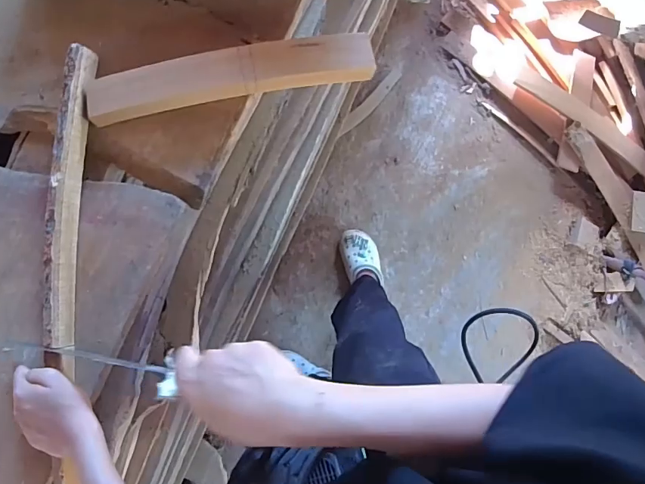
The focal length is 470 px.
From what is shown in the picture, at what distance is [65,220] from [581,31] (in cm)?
155.2

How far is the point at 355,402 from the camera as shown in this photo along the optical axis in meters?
0.27

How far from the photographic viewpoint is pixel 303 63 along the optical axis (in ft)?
1.45

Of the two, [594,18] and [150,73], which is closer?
[150,73]

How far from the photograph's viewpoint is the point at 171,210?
43.2cm

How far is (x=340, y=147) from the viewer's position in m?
1.34

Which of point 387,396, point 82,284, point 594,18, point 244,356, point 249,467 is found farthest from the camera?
point 594,18

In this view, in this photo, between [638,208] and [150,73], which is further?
[638,208]

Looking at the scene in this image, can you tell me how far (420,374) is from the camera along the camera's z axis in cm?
60.6

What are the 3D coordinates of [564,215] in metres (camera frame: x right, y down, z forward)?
(0.796, -0.115, 1.387)

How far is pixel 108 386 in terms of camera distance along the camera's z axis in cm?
54.5

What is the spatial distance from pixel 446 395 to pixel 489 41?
147.6 cm

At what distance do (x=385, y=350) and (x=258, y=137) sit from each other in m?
0.36

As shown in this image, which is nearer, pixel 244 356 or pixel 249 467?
pixel 244 356

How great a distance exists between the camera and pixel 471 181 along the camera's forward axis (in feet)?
4.52

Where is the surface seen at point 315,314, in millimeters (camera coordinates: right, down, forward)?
(-20, 200, 1276)

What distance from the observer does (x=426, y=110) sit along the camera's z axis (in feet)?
4.58

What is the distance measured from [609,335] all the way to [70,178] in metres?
1.59

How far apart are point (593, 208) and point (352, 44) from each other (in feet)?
4.17

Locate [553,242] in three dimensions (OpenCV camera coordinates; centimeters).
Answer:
(74.0, -2.3, 136.5)

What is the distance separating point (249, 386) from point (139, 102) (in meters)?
0.30

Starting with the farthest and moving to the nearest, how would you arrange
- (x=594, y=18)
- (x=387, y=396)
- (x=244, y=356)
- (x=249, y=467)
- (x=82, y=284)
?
(x=594, y=18) > (x=82, y=284) > (x=249, y=467) > (x=244, y=356) > (x=387, y=396)

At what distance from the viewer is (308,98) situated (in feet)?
2.66
